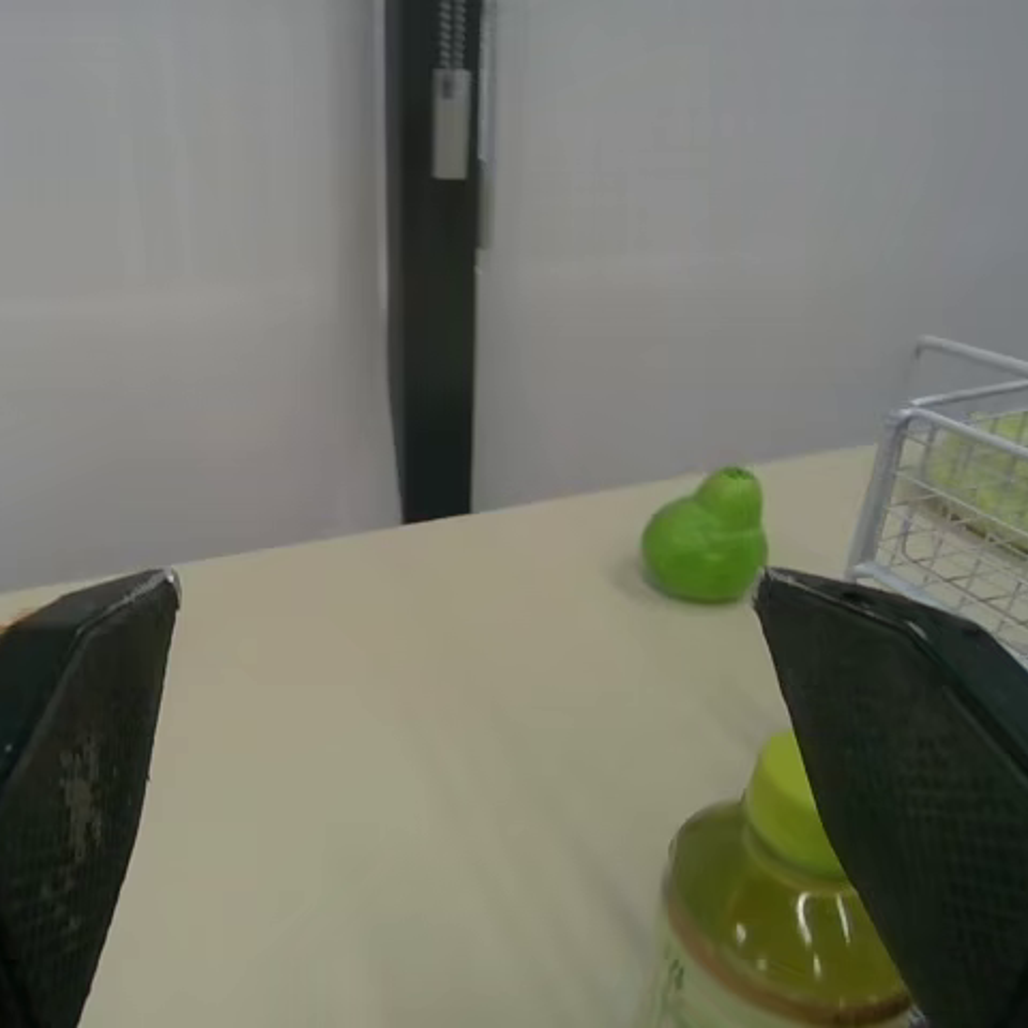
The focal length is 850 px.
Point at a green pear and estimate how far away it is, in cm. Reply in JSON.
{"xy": [705, 547], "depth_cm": 51.6}
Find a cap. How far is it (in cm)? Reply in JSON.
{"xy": [782, 834], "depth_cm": 19.6}
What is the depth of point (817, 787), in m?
0.091
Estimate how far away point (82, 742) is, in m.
0.071
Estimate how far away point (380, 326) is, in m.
0.720
